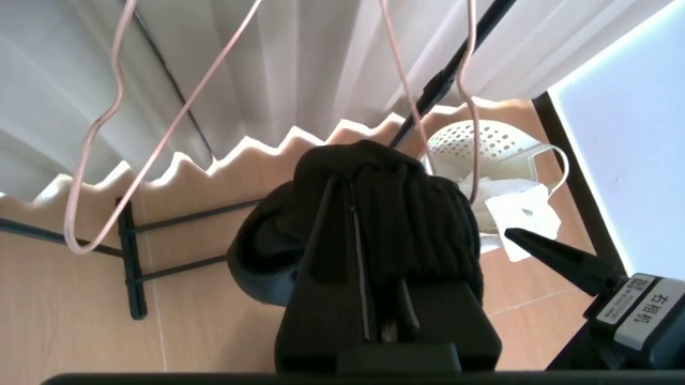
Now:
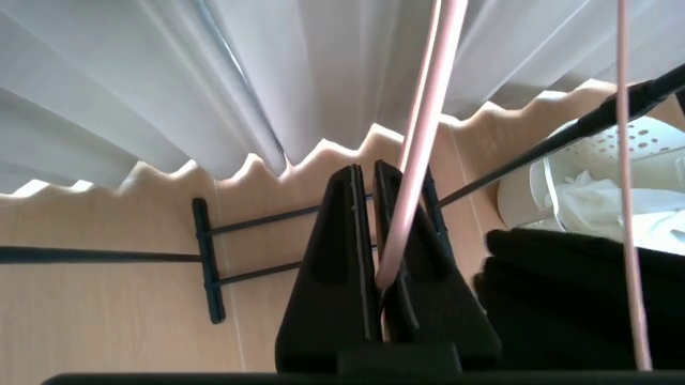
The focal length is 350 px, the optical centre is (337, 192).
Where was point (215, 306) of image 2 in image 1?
[136, 302]
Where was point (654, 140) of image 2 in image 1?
[513, 143]
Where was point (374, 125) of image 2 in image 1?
[293, 127]
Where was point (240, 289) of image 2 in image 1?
[163, 284]
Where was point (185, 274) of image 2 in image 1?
[105, 273]
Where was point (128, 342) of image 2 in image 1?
[38, 346]
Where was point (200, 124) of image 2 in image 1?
[124, 118]
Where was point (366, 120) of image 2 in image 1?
[286, 121]
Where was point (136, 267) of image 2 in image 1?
[51, 268]
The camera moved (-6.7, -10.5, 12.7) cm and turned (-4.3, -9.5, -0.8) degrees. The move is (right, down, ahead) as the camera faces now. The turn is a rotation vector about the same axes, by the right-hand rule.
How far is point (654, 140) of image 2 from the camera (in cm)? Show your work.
Same point in image 1: (513, 143)
Lens distortion: too large to triangulate
Depth by eye ≈ 93.8 cm
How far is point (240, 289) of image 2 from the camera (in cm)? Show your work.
Same point in image 1: (163, 284)
Lens distortion: small
Without the rotation = (163, 284) rotated by (4.3, 9.5, 0.8) degrees = (232, 250)
Shift in y = 250 − 289 = -39 px
Pixels from centre = 250 − 192 = 58 px
Depth = (focal length × move down − pixels from centre × move ahead) ÷ shift = (350 × (-10.5) − 58 × 12.7) ÷ (-39) = (-3675 − 736.6) ÷ (-39) = -4411.6 ÷ (-39) = 113.1 cm
